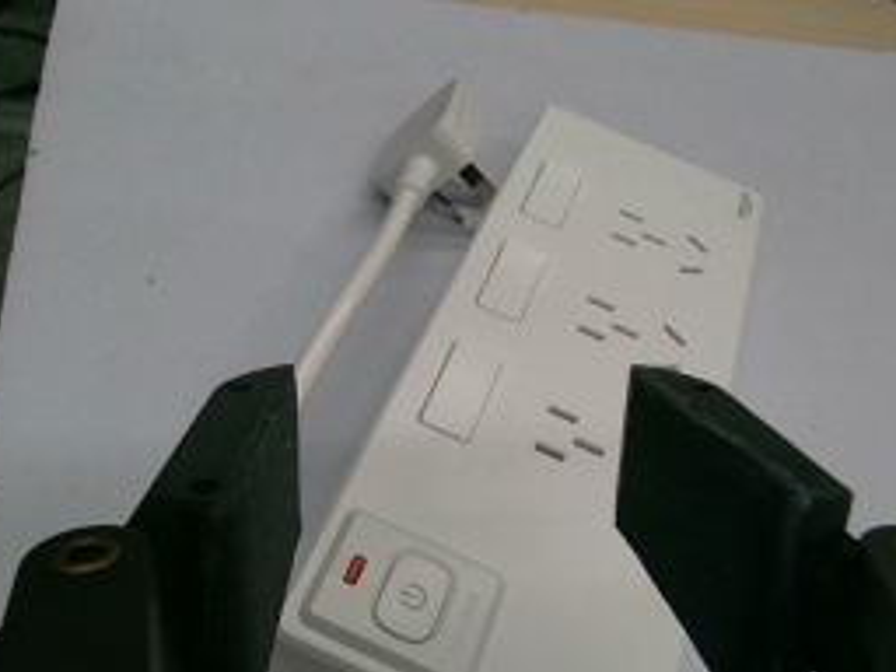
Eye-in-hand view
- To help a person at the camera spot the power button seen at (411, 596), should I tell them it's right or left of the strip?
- Left.
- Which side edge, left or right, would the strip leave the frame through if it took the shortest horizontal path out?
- Right.
